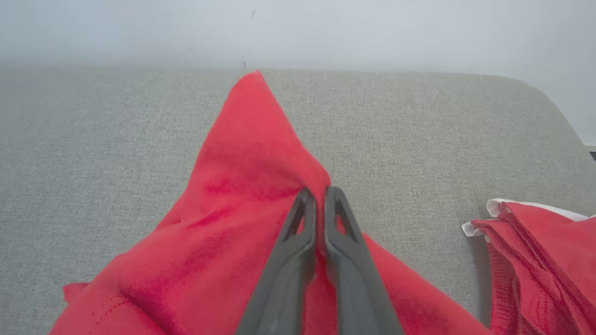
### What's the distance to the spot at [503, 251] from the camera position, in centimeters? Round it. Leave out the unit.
19

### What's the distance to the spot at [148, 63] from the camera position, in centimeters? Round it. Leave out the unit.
55

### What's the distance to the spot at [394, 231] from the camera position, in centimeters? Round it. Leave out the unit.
25

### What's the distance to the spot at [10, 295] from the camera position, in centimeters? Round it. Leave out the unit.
23

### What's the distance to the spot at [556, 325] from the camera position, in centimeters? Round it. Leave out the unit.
16

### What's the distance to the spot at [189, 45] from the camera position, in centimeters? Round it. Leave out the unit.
51

